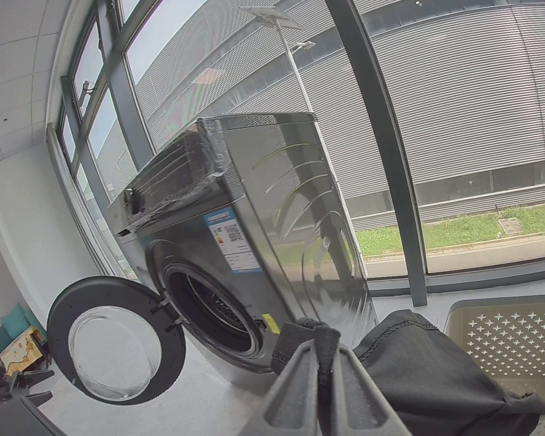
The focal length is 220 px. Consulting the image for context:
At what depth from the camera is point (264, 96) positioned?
36.05 inches

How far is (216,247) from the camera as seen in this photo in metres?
0.373

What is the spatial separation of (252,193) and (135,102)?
5.516 feet

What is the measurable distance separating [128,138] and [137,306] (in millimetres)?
1279

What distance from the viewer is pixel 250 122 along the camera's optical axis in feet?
1.198

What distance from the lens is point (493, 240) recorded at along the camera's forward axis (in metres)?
0.609

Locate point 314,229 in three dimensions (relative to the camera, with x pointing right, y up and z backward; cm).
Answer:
(9.0, -2.5, -47.0)

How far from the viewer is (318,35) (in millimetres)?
691

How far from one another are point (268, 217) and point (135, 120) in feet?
5.318

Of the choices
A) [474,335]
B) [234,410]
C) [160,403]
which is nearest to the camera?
[474,335]

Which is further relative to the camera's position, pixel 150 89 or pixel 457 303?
pixel 150 89

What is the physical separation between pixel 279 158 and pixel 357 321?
49.4 cm

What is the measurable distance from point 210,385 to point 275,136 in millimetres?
1072

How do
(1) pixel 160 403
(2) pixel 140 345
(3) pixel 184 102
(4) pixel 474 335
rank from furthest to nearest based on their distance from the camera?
(3) pixel 184 102, (1) pixel 160 403, (2) pixel 140 345, (4) pixel 474 335

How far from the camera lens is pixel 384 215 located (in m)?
0.828

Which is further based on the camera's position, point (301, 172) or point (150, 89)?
point (150, 89)

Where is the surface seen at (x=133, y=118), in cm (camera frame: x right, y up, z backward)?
(-101.7, 70.6, -142.5)

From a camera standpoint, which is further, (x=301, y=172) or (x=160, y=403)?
(x=160, y=403)

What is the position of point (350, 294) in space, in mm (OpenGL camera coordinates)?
(209, -211, -561)

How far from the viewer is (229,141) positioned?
32.0cm

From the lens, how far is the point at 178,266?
0.507m

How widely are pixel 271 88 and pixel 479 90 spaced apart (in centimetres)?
80.0

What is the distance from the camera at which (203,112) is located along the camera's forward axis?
1.144 metres
